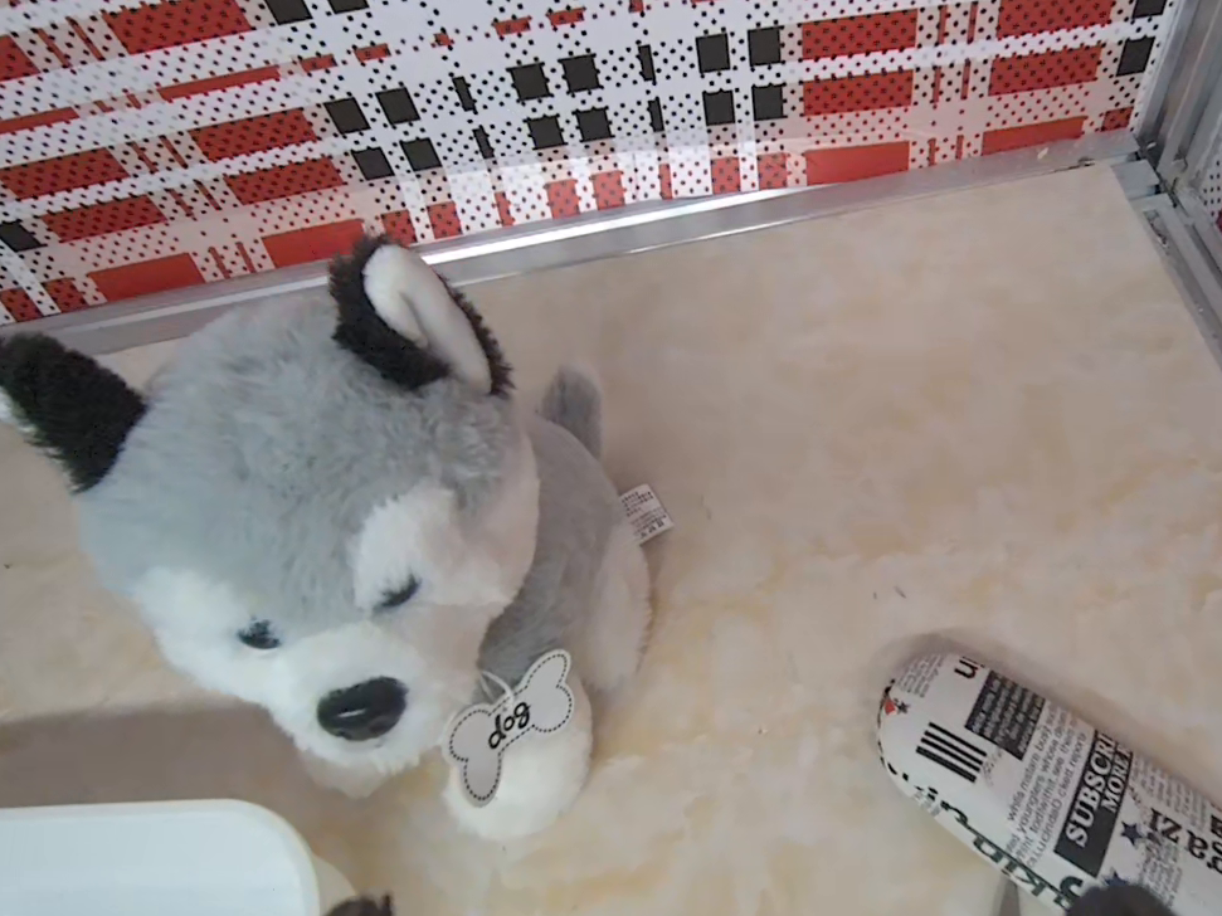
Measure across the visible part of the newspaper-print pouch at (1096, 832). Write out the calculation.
Physical size ≈ 6.6 cm
Endpoints: (1054, 906), (1144, 751)
Size in the image = √((1144 − 1054)² + (906 − 751)²) = 179 px
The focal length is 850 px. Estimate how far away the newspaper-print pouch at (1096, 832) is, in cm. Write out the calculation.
Depth = focal length × physical size ÷ size in the image = 850 × 6.6 ÷ 179 = 31.3 cm
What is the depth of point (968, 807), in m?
0.31
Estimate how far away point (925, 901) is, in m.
0.33
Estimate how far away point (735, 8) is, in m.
0.48
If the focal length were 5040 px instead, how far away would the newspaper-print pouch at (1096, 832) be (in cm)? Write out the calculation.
Depth = focal length × physical size ÷ size in the image = 5040 × 6.6 ÷ 179 = 185.8 cm
